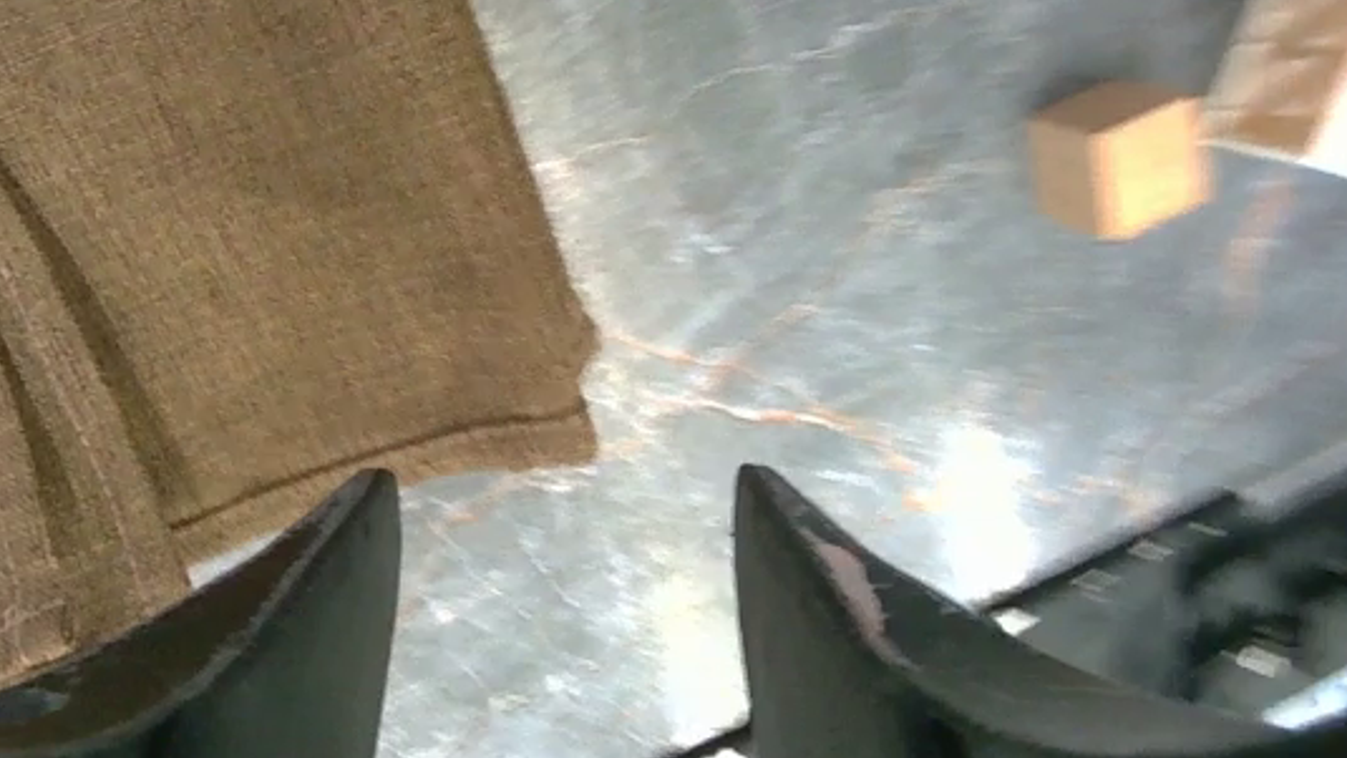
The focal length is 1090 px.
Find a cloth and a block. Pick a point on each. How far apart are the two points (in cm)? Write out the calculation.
Cloth: at (21, 235), depth ~ 19.0 cm
Block: at (1119, 152), depth ~ 22.6 cm
Difference in the image plane ~ 21.2 cm
Depth difference = 22.6 - 19.0 = 3.6 cm
Straight-line distance = sqrt(difference in the image plane**2 + depth difference**2) = sqrt(21.2**2 + 3.6**2) = 21.5 cm
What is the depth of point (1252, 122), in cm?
25.5
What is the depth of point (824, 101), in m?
0.230
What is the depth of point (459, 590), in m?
0.246
